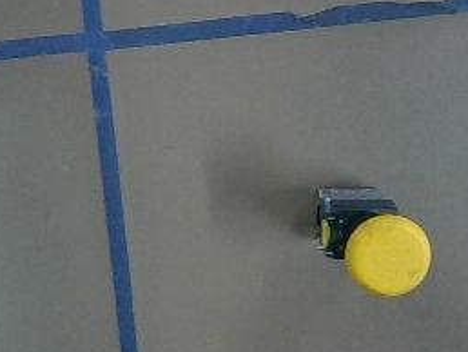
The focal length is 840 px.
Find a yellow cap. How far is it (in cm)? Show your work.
Pixel: (387, 249)
Opposite edges: (360, 284), (418, 226)
Apparent size = √((418 - 360)² + (284 - 226)²) = 82 px
Physical size ≈ 3.7 cm
Distance = focal length · physical size / apparent size = 840 · 3.7 / 82 = 37.9 cm
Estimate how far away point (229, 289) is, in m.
0.467
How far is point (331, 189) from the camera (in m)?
0.457
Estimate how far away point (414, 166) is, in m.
0.456
